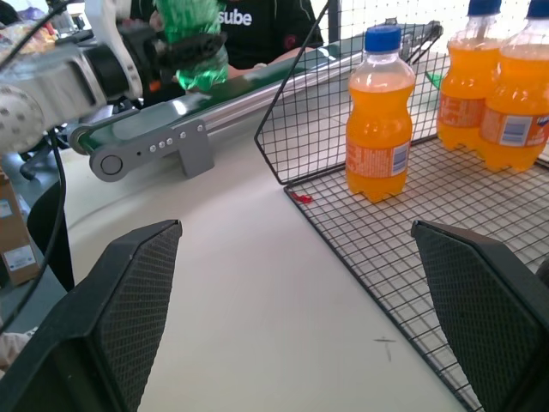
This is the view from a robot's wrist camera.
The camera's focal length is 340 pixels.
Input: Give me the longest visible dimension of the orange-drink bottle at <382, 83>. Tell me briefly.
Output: In real life, the orange-drink bottle at <382, 83> is about 15.8 cm long.
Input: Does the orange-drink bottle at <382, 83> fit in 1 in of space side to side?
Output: No
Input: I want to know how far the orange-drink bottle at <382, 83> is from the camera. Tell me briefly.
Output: The orange-drink bottle at <382, 83> lies at roughly 28.4 cm from the camera.
